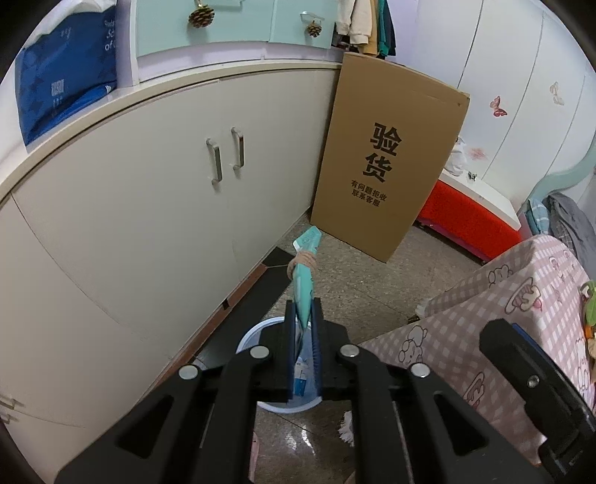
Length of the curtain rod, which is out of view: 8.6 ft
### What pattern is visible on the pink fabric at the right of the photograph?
Checks with cartoon animals

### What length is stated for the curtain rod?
8.6 ft

### Is it the case that the point at (304, 283) is closer to the camera than the cream cabinet at (149, 209)? (yes/no)
Yes.

### What's the camera depth reading for the pale blue bin at (250, 337)?
Depth: 52.7 centimetres.

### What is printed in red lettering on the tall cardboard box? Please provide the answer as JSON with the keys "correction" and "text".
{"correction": "The large lettering on the box is black, not red.", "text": "验货"}

### So how far away from us is the point at (466, 220) in this picture?
I'd estimate 101.2 centimetres.

### How far from the cream cabinet at (149, 209) is the spot at pixel (159, 94)?
About 19.3 centimetres.

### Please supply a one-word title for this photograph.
Bedroom

